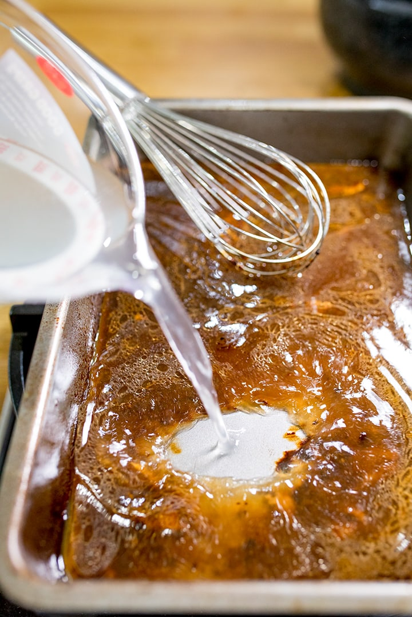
Estimate how far the pouring liquid stream seen at (181, 340) lies from the wire whisk seen at (223, 178) in the physical scene. Give it in mm. Leave out the unit. Answer: 161
The pouring liquid stream is how far from the camera, in mm? Leave out the unit. Answer: 366
In this image, is the wire whisk seen at (223, 178) narrower than 70 mm? Return a boolean. Answer: true
What's the camera depth reading for the wire whisk seen at (223, 178), in mm? Leave out the unit. Answer: 499
